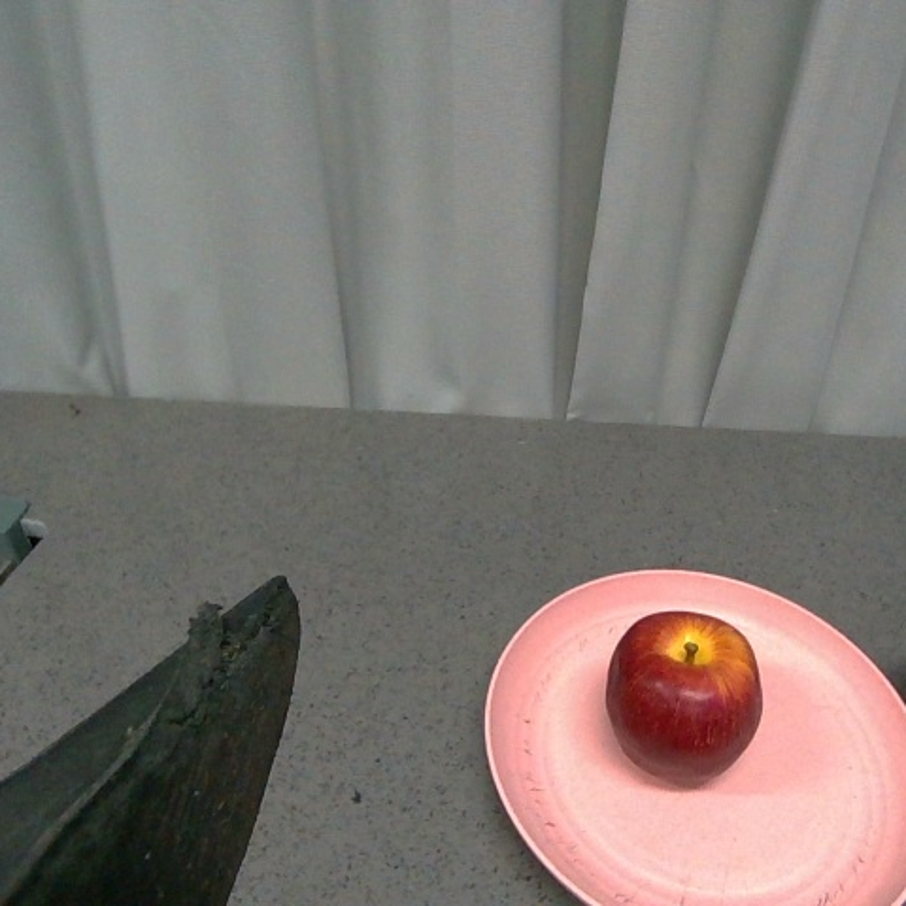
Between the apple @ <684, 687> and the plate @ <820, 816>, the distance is 10.6 centimetres.
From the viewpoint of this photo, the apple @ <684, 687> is 35.1 centimetres away.
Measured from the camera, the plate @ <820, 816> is 37.5 centimetres away.
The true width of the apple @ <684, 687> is 7.4 centimetres.
